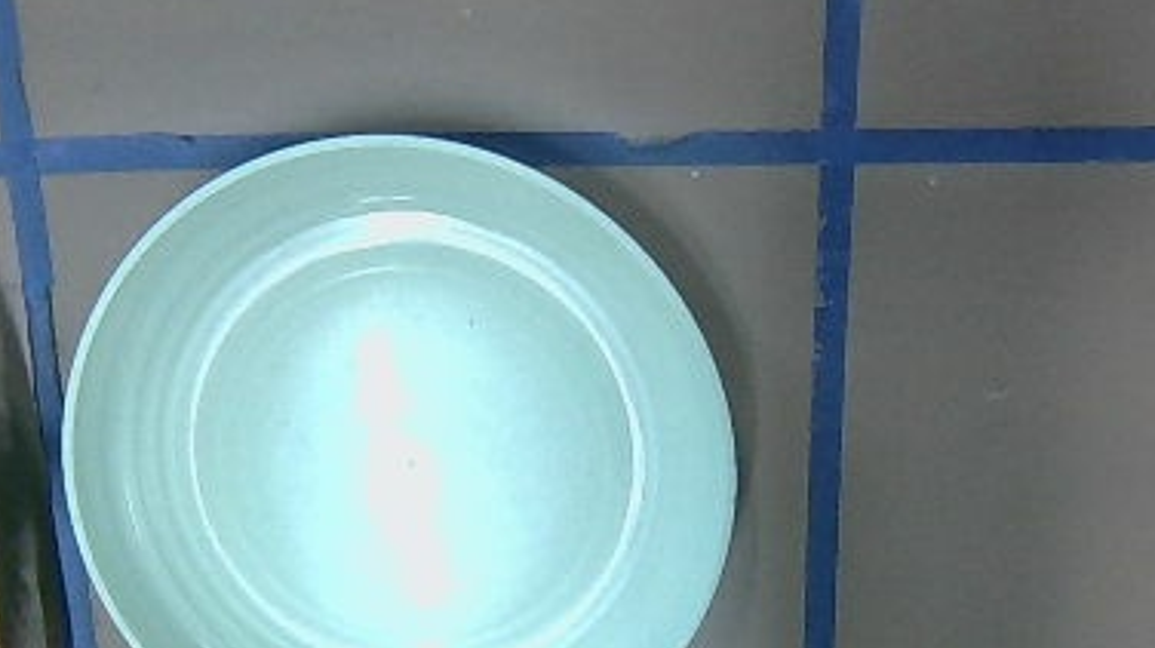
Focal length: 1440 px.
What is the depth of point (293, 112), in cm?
41.3
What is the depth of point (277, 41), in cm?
40.8
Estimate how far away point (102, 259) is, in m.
0.428
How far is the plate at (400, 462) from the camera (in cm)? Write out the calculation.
True size ≈ 19.4 cm
Opposite edges: (66, 460), (732, 460)
Size in pixels = 732 - 66 = 666 px
Distance = focal length × true size / size in pixels = 1440 × 19.4 / 666 = 41.9 cm
